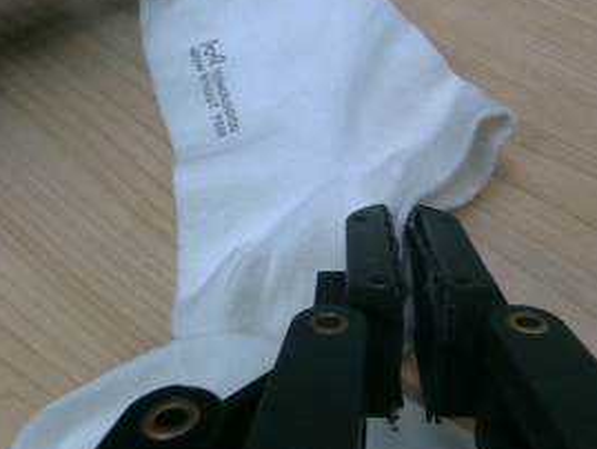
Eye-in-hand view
how far away is point (109, 23) from the camera in this shot
Measure in inches. Return JSON.
Answer:
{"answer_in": 7.3}
Which has more distance from the camera: point (351, 445) or point (262, 247)? Return JSON.
Answer:
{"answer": "point (262, 247)"}
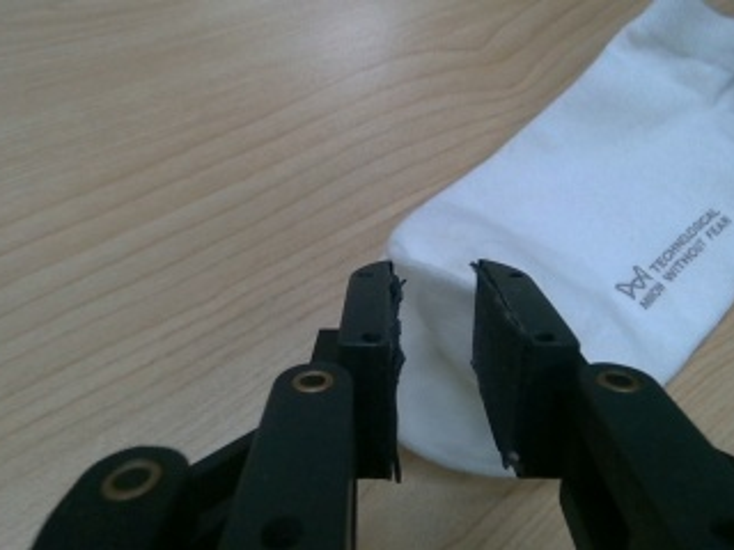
how far away is point (443, 111) from the camera in this shot
Measure in inches. Return JSON.
Answer:
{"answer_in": 7.1}
Which has more distance from the camera: point (102, 395) or point (92, 168)? Return JSON.
Answer:
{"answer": "point (92, 168)"}
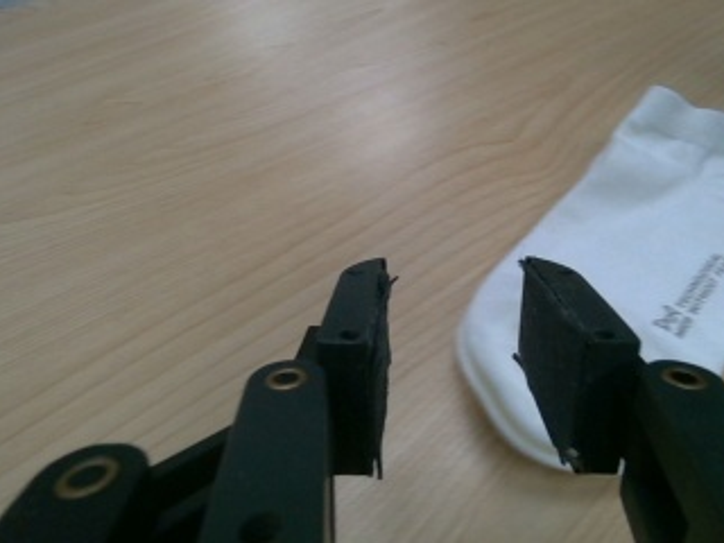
how far away is point (268, 254) from the camera in this shot
Measure in inches. Return JSON.
Answer:
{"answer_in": 8.2}
Which has more distance from the camera: point (442, 118) or point (37, 505)? Return JSON.
Answer:
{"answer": "point (442, 118)"}
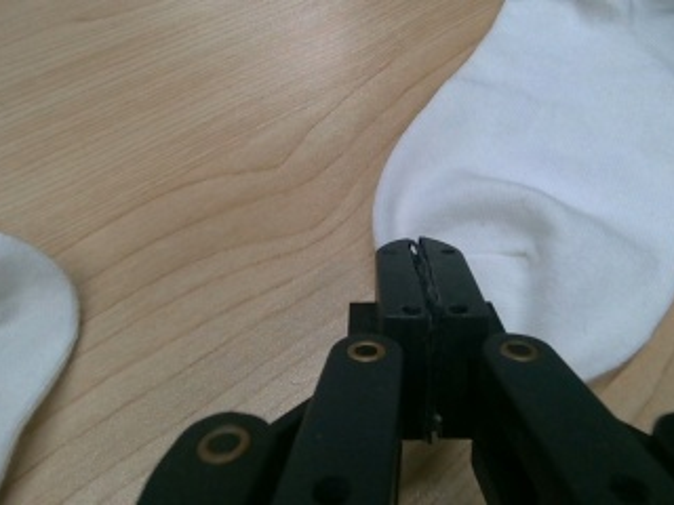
how far away is point (163, 219) from the camera in this shot
Measure in inches. Return JSON.
Answer:
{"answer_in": 5.0}
Which has more distance from the camera: point (626, 314) or point (22, 83)? Return JSON.
Answer:
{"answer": "point (22, 83)"}
